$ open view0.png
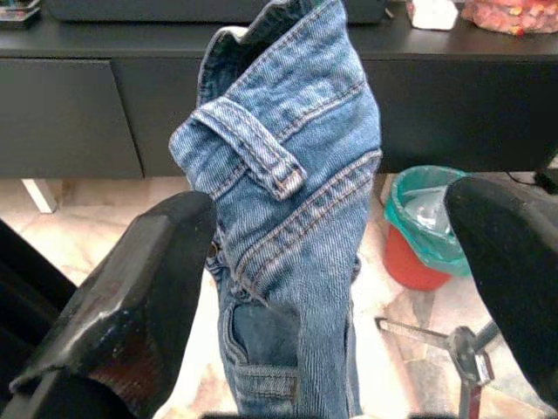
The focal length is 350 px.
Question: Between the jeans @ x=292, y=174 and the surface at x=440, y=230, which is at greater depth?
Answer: the surface at x=440, y=230

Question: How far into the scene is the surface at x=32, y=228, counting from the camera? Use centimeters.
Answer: about 95.0 cm

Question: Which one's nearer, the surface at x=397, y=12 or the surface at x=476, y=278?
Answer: the surface at x=476, y=278

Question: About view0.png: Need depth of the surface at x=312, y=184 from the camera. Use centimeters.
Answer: about 14.4 cm

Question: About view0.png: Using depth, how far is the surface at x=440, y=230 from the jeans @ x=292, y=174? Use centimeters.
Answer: about 71.1 cm

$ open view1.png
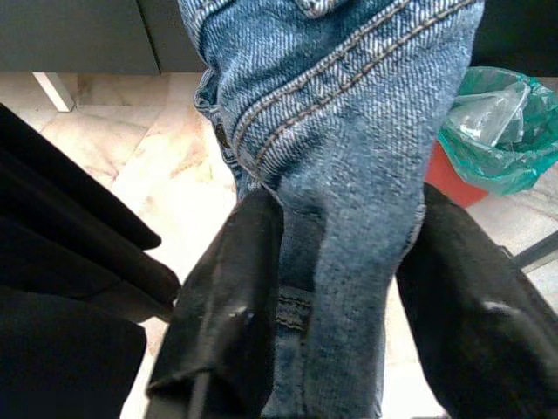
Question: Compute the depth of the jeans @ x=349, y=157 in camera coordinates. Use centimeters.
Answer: about 6.8 cm

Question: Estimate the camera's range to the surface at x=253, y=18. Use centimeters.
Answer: about 8.1 cm

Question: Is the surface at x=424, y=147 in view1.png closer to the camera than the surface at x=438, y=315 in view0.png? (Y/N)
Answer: Y

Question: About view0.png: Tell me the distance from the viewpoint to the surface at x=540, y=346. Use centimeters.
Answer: about 7.0 cm

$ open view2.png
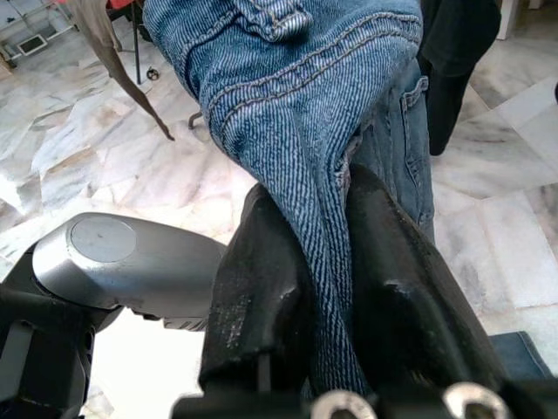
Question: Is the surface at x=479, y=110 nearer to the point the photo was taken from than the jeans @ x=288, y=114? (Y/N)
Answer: N

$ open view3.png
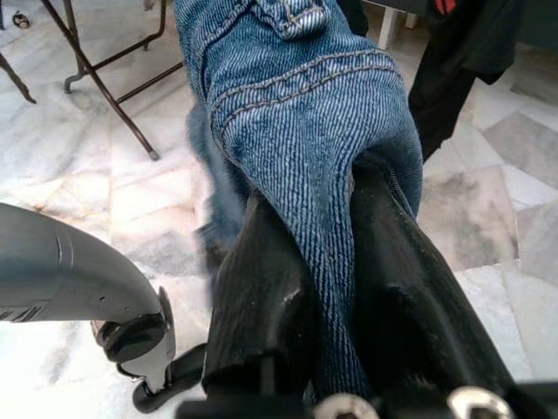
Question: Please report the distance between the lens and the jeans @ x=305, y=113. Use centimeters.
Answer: about 7.7 cm

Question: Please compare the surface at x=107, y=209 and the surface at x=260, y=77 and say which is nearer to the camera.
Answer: the surface at x=260, y=77

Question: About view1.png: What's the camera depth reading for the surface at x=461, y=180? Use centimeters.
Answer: about 68.0 cm

